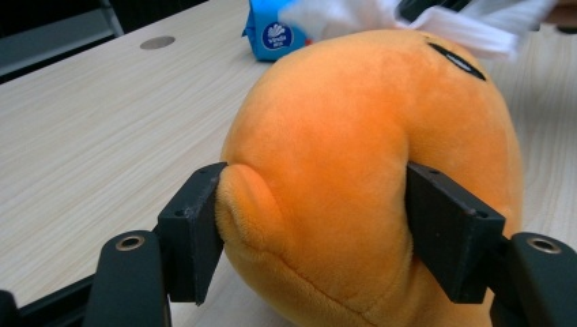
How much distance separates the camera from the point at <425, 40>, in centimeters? 9.5 cm
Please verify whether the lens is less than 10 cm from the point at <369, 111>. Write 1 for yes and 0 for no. 1
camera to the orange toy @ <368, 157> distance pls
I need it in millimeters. 81 mm
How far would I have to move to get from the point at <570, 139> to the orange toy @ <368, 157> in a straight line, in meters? 0.224 m
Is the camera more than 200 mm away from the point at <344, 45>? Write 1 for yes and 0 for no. 0
